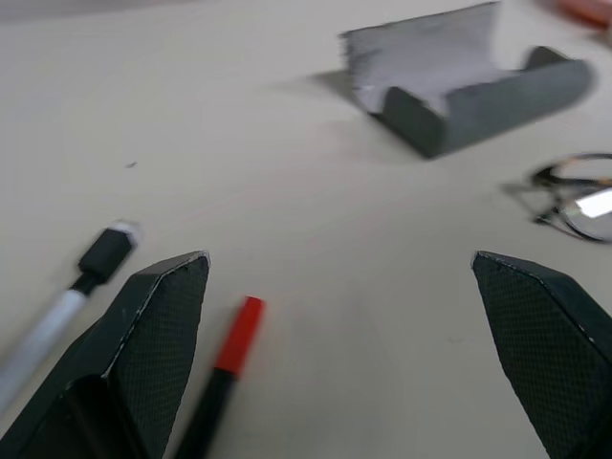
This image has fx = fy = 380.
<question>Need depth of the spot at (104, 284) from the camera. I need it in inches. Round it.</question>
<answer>About 6 inches</answer>
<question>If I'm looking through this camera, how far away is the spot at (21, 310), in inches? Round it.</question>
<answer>About 6 inches</answer>
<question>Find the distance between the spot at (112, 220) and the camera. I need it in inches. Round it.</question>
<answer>About 7 inches</answer>
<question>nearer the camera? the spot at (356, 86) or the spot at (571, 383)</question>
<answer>The spot at (571, 383)</answer>
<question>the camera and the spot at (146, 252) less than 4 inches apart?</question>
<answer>No</answer>
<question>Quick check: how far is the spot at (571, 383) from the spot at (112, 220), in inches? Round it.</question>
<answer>About 7 inches</answer>
